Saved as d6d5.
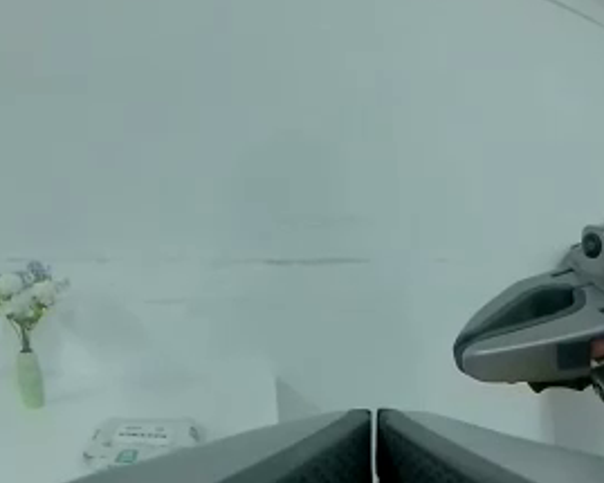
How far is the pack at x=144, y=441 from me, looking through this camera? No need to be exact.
Roughly 54cm
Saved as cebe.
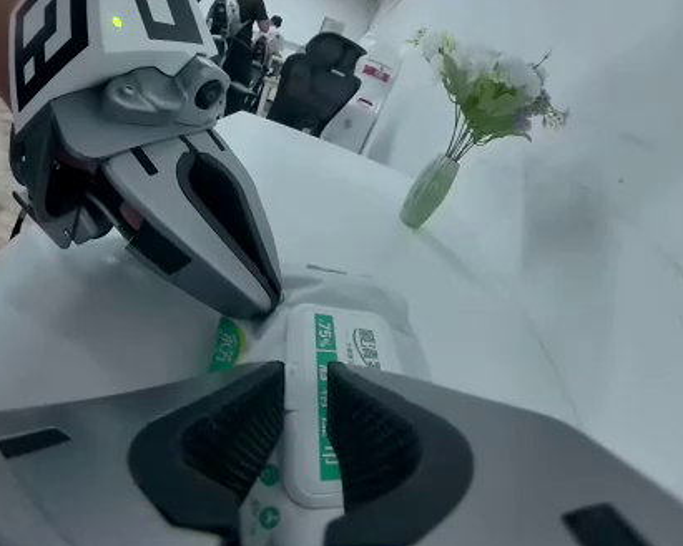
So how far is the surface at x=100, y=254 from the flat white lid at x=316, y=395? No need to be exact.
Roughly 18cm
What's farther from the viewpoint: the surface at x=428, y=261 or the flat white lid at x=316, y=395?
The surface at x=428, y=261
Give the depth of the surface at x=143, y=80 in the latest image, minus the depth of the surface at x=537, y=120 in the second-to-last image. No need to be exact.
-99cm
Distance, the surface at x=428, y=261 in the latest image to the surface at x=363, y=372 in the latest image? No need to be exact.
Roughly 29cm
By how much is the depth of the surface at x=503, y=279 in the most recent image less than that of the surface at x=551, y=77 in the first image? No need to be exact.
62cm
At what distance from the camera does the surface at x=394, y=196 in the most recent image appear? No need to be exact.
Roughly 53cm
